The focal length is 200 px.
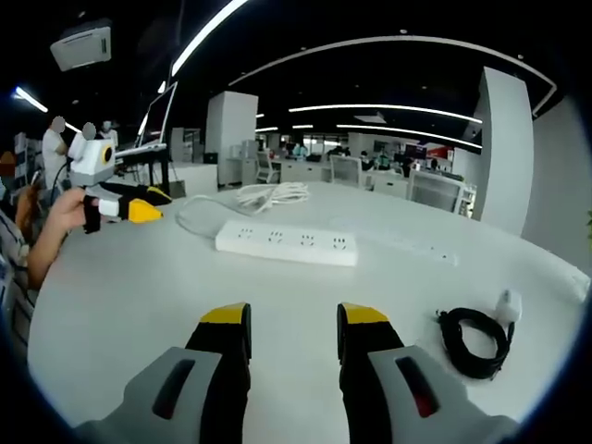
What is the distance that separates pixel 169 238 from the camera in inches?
11.49

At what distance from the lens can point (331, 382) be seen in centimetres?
10.0

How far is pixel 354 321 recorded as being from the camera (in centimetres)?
8.1

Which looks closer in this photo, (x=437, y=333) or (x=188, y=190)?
(x=437, y=333)

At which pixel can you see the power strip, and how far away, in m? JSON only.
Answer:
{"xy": [287, 243], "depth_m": 0.265}

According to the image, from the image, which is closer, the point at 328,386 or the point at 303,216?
the point at 328,386

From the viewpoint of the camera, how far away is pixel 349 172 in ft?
6.998

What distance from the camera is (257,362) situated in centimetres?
11.4

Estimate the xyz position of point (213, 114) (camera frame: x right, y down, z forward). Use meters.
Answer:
(-1.867, -2.427, 3.671)

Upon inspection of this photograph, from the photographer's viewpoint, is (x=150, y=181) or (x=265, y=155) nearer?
(x=150, y=181)

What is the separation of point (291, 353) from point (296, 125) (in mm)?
4944

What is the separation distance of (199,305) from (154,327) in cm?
5.4

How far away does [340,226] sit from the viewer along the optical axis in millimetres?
420

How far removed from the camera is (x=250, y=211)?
0.457 metres

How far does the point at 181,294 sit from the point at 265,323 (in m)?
0.096

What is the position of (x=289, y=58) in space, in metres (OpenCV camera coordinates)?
(-0.085, -2.552, 2.279)

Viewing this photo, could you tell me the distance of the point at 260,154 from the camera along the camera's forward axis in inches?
122.80

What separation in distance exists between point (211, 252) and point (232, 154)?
4.015 meters

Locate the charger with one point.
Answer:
(507, 306)
